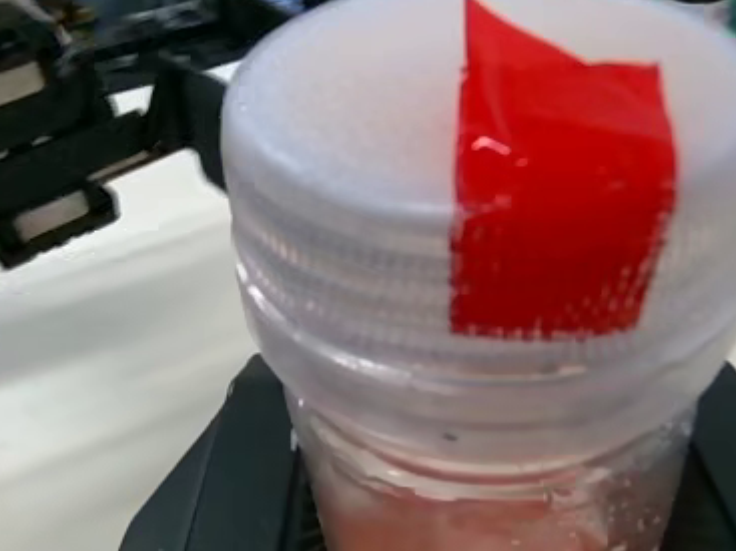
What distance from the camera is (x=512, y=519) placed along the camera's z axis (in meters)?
0.062

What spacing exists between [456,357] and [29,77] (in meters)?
0.166

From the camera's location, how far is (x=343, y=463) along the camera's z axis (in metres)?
0.063

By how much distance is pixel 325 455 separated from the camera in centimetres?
6.4

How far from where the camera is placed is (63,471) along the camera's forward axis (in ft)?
0.993

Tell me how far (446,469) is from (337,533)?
0.015 m

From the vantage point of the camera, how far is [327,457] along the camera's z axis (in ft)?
0.210

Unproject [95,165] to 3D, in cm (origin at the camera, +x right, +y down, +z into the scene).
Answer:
(-6.7, -2.7, 19.5)

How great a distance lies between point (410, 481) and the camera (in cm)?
6.1

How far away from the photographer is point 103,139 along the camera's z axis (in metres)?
0.194

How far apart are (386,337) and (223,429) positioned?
20 mm

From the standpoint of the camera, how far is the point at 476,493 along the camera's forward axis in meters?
0.060

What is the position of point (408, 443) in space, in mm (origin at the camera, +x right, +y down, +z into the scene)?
(3, 13, 58)

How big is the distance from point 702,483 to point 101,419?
29.9 cm

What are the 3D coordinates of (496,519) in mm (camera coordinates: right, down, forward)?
(10, 19, 62)

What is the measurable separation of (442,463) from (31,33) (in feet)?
0.557

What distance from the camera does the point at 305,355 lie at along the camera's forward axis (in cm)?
5.9
